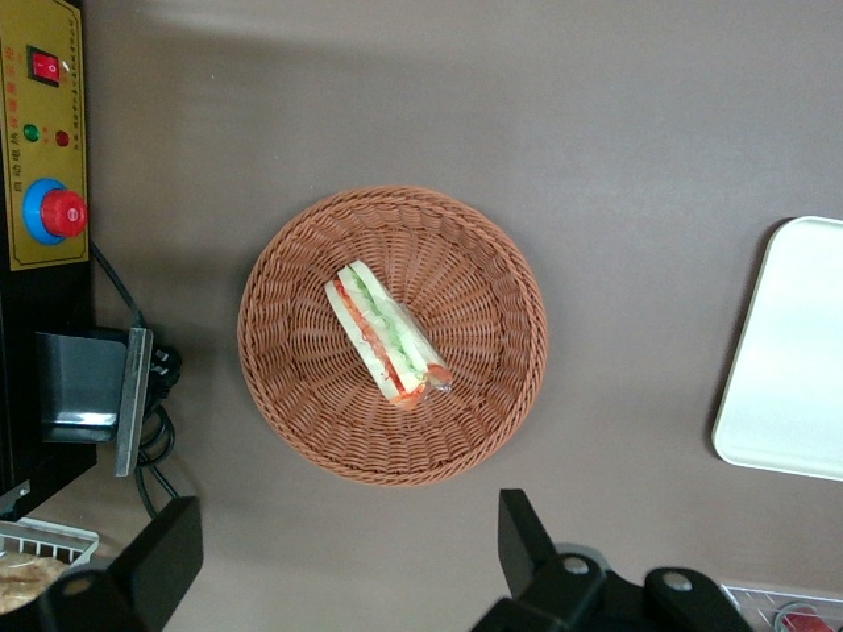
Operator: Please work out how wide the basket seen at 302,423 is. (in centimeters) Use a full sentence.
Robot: To fit around the basket seen at 302,423, the fingers should spread 29.1 centimeters.
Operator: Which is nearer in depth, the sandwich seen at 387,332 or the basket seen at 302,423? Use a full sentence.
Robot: When the sandwich seen at 387,332 and the basket seen at 302,423 are compared by distance to the camera, the closer is the sandwich.
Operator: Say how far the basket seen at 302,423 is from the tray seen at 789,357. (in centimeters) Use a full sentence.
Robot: The basket seen at 302,423 and the tray seen at 789,357 sit about 50.5 centimeters from each other.
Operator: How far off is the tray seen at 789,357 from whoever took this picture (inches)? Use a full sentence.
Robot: From where the picture was taken, the tray seen at 789,357 is about 20.6 inches away.
